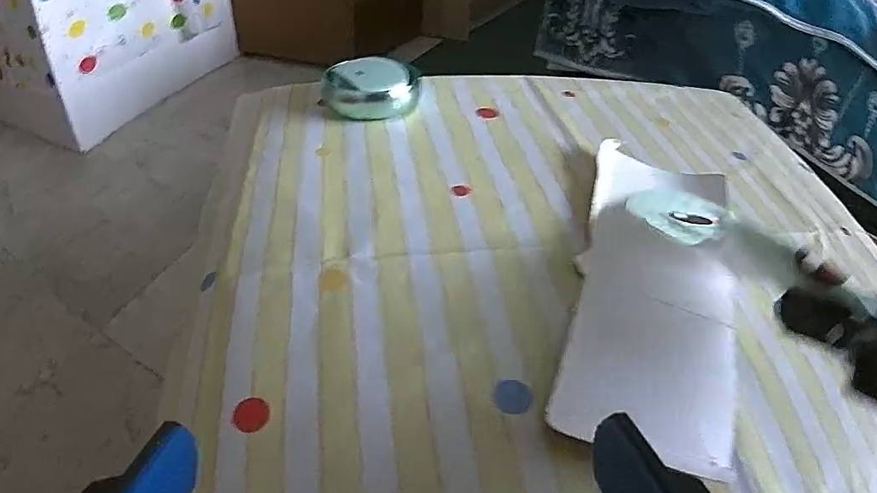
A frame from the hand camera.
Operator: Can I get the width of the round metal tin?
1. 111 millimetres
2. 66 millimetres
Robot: 2
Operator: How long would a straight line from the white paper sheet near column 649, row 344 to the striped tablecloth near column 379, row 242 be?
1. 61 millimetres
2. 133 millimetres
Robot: 2
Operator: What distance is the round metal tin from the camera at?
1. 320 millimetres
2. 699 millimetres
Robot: 1
